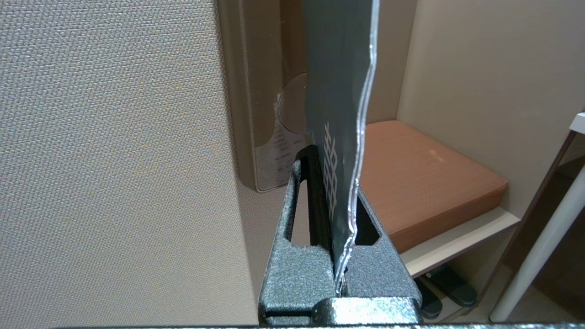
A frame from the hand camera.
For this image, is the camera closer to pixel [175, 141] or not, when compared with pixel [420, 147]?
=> yes
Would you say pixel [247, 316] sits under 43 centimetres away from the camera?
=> yes
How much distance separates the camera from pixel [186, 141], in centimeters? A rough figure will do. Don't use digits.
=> seventeen centimetres
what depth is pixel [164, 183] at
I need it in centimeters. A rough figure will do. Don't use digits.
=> seventeen centimetres
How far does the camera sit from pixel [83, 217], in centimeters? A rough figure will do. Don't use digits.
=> sixteen centimetres
